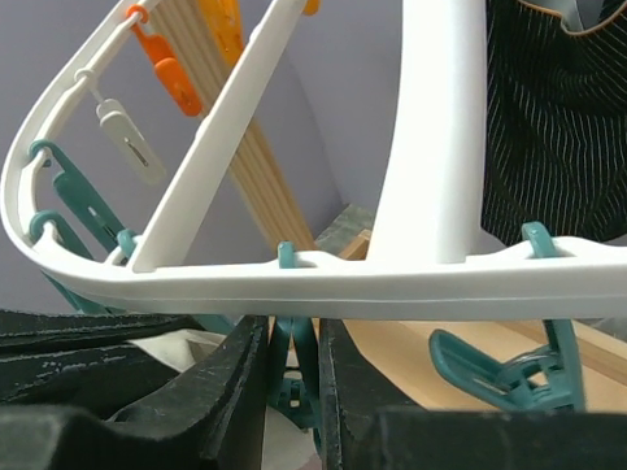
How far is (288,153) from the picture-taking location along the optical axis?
745 millimetres

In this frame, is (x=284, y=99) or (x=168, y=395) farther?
(x=284, y=99)

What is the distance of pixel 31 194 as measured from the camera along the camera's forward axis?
0.603 feet

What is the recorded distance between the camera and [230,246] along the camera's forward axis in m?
0.711

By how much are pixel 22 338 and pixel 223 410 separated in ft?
0.231

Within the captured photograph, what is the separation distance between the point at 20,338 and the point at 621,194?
412mm

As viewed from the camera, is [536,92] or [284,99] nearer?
[536,92]

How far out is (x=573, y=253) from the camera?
9.0cm

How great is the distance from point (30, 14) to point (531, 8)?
0.428m

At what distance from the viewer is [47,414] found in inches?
1.41

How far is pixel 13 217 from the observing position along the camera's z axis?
169 mm

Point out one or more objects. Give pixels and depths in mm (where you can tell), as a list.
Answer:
- teal clothespin (297, 368): 131 mm
- hanger (471, 282)

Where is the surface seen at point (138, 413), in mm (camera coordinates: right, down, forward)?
(-26, 27, 75)

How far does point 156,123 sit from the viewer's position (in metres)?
0.586

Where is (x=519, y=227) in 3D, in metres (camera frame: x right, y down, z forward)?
(0.177, -0.006, 0.436)

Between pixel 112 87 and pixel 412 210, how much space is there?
50.7 cm

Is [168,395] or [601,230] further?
[601,230]

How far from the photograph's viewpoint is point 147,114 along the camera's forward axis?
1.887 feet
